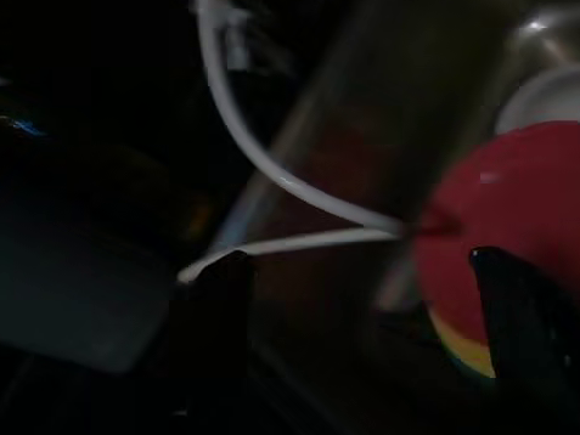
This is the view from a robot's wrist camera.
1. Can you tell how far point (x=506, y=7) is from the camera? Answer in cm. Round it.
56 centimeters
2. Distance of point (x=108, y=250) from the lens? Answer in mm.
441 millimeters
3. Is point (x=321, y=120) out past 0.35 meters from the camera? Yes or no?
yes
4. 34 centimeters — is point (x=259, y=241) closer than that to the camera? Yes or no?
no
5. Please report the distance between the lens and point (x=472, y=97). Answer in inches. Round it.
23 inches
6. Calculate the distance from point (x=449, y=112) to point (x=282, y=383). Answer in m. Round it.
0.38 meters
